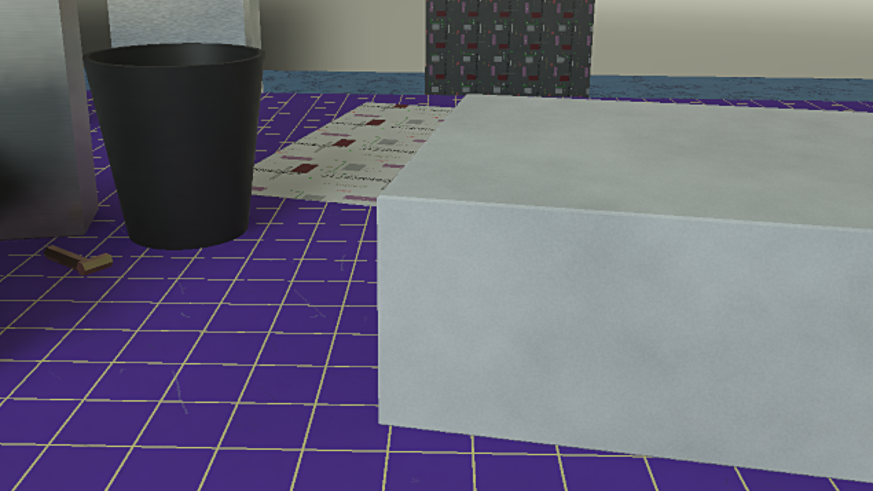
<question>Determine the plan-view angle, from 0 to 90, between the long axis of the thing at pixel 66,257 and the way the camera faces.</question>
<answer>~55°</answer>
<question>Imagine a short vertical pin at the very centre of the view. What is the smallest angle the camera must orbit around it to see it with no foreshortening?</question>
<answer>~21°</answer>
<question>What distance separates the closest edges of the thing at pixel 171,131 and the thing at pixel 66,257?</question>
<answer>~25mm</answer>
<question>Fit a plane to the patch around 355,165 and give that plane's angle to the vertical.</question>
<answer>~90°</answer>
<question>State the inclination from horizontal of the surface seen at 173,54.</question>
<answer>~82°</answer>
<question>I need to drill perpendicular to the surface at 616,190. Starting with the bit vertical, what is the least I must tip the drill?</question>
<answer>~0°</answer>
